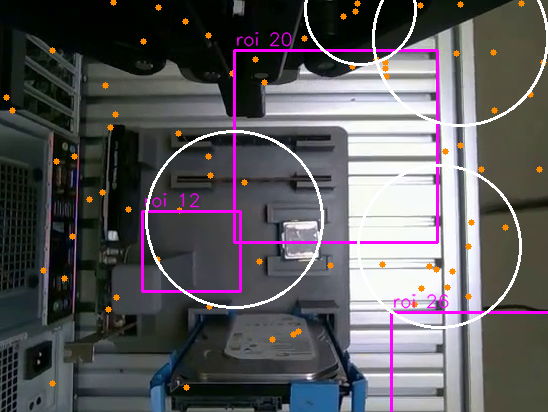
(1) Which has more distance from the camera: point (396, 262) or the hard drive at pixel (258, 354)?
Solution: point (396, 262)
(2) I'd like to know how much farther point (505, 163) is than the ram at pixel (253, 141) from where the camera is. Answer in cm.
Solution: Around 79.9 centimeters deeper.
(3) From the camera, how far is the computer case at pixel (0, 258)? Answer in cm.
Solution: Looks like 26.8 centimeters.
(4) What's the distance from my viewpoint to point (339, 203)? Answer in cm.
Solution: I'd say 36.7 centimeters.
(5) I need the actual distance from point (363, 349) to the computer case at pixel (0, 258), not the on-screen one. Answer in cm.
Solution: They're about 30.2 centimeters apart.
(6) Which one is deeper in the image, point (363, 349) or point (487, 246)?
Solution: My answer is point (487, 246).
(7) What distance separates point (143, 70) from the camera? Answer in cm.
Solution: Roughly 11.4 centimeters from the viewpoint.
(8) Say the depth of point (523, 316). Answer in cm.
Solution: 115.6 centimeters, roughly.
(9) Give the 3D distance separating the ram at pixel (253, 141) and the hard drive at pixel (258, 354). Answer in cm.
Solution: ~19.5 centimeters
